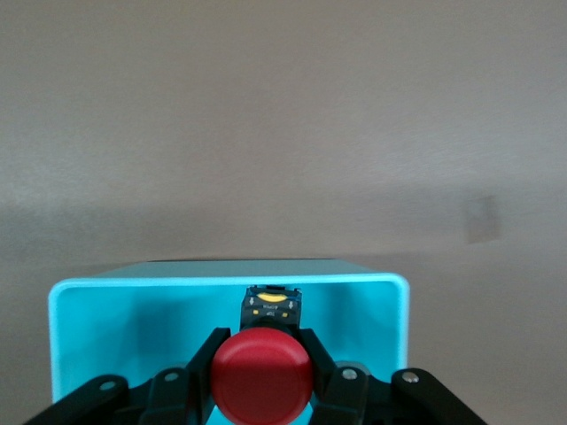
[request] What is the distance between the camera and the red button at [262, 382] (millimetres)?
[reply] Approx. 119 mm
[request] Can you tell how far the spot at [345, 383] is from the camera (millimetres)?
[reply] Approx. 109 mm
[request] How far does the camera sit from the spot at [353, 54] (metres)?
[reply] Approx. 0.20 m
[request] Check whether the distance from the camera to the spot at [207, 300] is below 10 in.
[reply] Yes
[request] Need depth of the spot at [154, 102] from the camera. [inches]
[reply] Approx. 8 in
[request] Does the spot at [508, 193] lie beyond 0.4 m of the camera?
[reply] No
